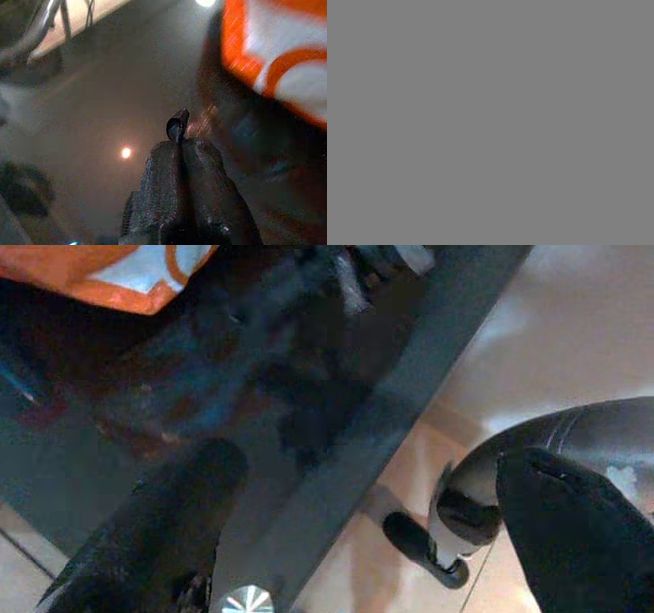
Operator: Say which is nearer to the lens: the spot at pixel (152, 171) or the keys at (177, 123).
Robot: The spot at pixel (152, 171)
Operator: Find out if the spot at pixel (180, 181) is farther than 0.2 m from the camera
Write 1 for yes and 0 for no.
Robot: 0
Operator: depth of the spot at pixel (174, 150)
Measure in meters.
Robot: ~0.083 m
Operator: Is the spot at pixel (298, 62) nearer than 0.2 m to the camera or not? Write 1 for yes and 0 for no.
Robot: 1
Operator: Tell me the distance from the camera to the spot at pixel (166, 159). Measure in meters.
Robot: ~0.078 m
